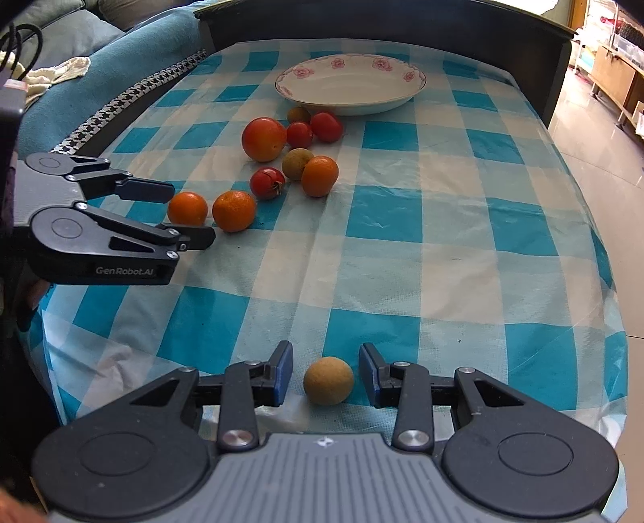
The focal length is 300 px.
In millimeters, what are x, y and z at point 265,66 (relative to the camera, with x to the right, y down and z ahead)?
(-101, -365, 411)

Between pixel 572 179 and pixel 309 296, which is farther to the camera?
pixel 572 179

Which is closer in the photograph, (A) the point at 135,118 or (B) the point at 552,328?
(B) the point at 552,328

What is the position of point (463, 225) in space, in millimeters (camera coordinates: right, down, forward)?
(104, -41, 207)

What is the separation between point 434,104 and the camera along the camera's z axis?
305mm

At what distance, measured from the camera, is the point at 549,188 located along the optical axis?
215mm

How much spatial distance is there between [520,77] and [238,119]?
45.3 cm

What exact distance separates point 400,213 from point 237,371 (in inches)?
6.92

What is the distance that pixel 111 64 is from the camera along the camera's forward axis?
278mm

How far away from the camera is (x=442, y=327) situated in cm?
17.0

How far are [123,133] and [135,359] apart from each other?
356 mm

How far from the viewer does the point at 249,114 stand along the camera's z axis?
0.327m

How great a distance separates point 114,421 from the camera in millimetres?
52

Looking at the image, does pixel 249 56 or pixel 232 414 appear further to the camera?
pixel 249 56

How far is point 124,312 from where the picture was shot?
19.7cm

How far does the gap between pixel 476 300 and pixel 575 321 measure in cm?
8.0

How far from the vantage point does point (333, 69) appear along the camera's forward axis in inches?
13.81
